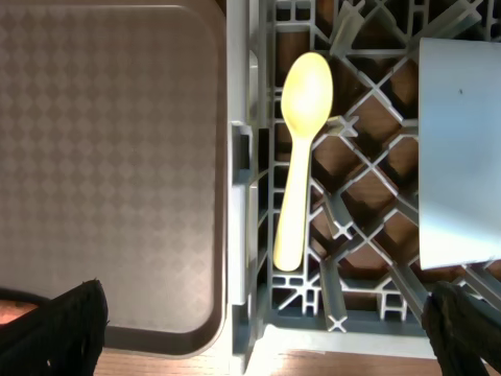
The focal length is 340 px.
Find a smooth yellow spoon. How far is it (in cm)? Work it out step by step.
Pixel: (299, 157)
Endpoints: (298, 266), (309, 52)
Apparent span = √((309 − 298)² + (266 − 52)²) = 214 px
True span ≈ 15.0 cm
Distance from the camera = focal length × true span / apparent span = 340 × 15.0 / 214 = 23.8 cm
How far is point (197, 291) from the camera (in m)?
0.289
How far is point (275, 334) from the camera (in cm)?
25.4
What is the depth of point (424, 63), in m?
0.136
